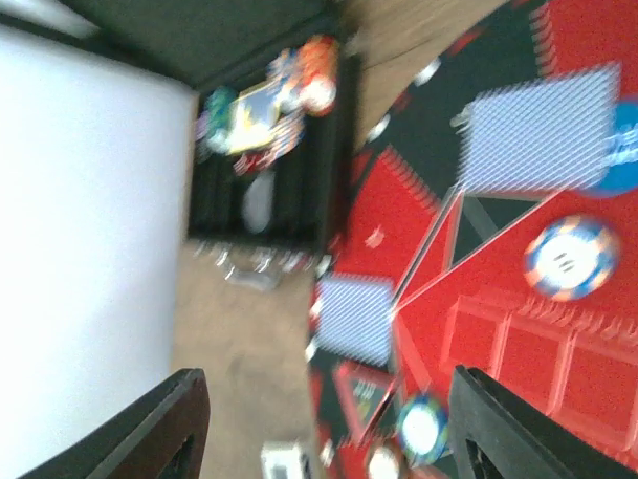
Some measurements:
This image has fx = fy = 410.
[INFO] distance from camera to the spot at 145,259: 70.0 centimetres.
[INFO] distance from camera to the spot at 83,375: 64.6 centimetres.
[INFO] distance from camera to the spot at 422,366: 29.7 centimetres.
[INFO] distance from camera to the spot at 246,370: 48.9 centimetres.
[INFO] distance from camera to the spot at 444,319: 28.6 centimetres.
